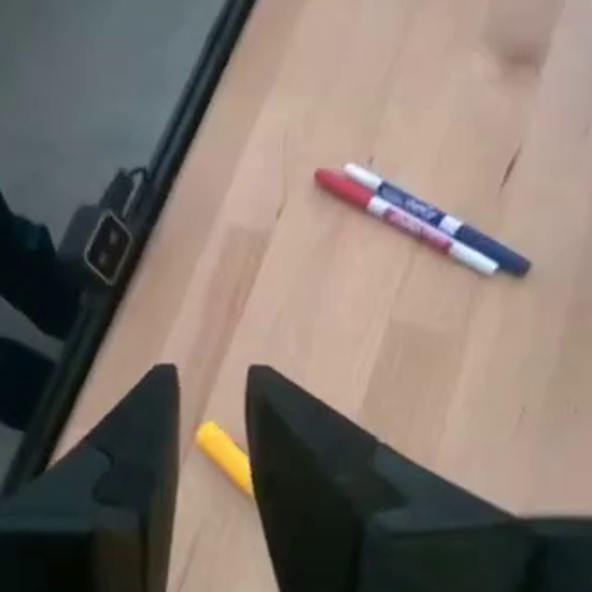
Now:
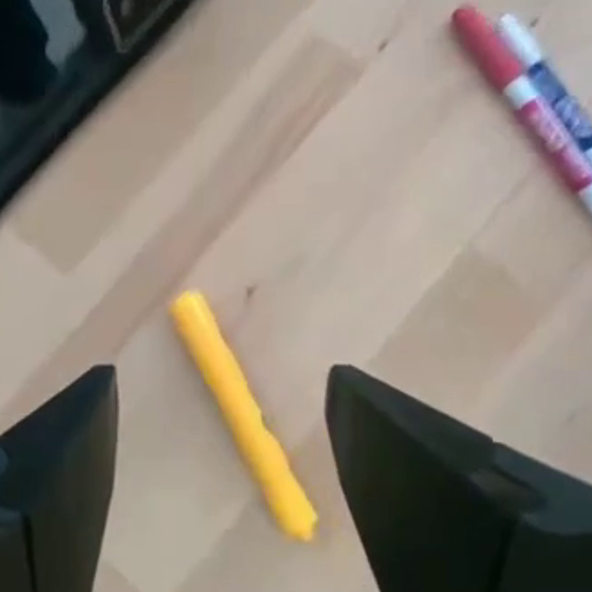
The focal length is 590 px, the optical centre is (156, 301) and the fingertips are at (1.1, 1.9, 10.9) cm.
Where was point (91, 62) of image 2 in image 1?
[95, 298]
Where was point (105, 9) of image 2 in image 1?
[90, 265]
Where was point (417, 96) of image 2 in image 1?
[312, 236]
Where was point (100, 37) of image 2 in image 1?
[94, 281]
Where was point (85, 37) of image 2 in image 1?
[88, 285]
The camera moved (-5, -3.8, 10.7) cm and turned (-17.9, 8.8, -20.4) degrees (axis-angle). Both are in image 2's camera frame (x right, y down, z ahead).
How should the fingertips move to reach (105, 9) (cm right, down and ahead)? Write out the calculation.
Match in image 1: (90, 265)
Lens distortion: small
Without the rotation = (90, 265) rotated by (17.9, -8.8, 20.4) degrees = (42, 29)
Shift in x = 42 − 105 = -63 px
Pixels from centre = 42 − 156 = -114 px
Depth = (focal length × move right − pixels from centre × move ahead) / shift = (590 × (-5) − (-114) × 10.7) / (-63) = (-2950 − (-1219.8)) / (-63) = -1730.2 / (-63) = 27.5 cm
Right of the camera = (x − centre x) × depth / focal length = (105 − 156) × 27.5 / 590 = -2.4 cm
Down from the camera = (y − centre y) × depth / focal length = (9 − 301) × 27.5 / 590 = -13.6 cm
From the fingertips = (right, down, depth) − fingertips = (-2.4, -13.6, 27.5) − (1.1, 1.9, 10.9) = (-3.5, -15.5, 16.6) cm
If I closed now, would that point be between the fingertips? no
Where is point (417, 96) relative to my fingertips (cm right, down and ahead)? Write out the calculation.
Match in image 1: (312, 236)
Lens distortion: small
Without the rotation = (312, 236) rotated by (17.9, -8.8, 20.4) degrees = (274, 93)
Shift in x = 274 − 417 = -143 px
Pixels from centre = 274 − 156 = 118 px
Depth = (focal length × move right − pixels from centre × move ahead) / shift = (590 × (-5) − 118 × 10.7) / (-143) = (-2950 − 1262.6) / (-143) = -4212.6 / (-143) = 29.5 cm
Right of the camera = (x − centre x) × depth / focal length = (417 − 156) × 29.5 / 590 = 13.1 cm
Down from the camera = (y − centre y) × depth / focal length = (96 − 301) × 29.5 / 590 = -10.2 cm
From the fingertips = (right, down, depth) − fingertips = (13.1, -10.2, 29.5) − (1.1, 1.9, 10.9) = (12.0, -12.1, 18.6) cm
If I closed now, would that point be between the fingertips? no
